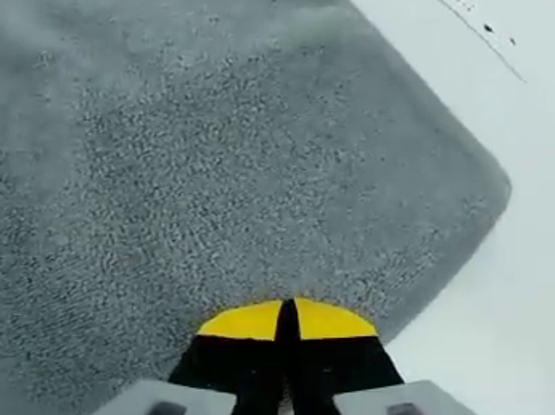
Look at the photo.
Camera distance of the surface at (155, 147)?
The surface at (155, 147) sits about 13.4 cm away.

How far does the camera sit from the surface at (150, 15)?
It's about 15.4 cm away.

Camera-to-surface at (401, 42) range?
I'd estimate 19.0 cm.

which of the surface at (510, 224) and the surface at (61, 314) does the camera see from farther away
I think the surface at (510, 224).

